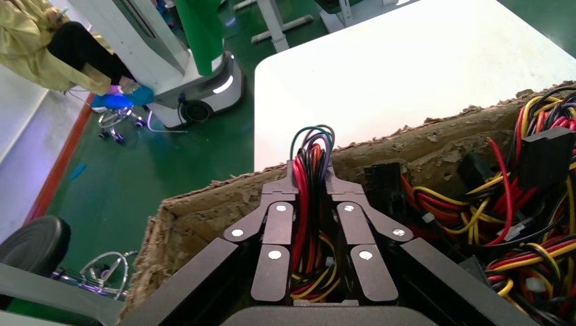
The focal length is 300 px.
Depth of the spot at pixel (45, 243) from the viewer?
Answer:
Approx. 3.2 feet
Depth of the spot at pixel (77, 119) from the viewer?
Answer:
Approx. 8.2 feet
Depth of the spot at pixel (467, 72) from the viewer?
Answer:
Approx. 1.8 feet
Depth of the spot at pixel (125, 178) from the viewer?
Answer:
Approx. 6.5 feet
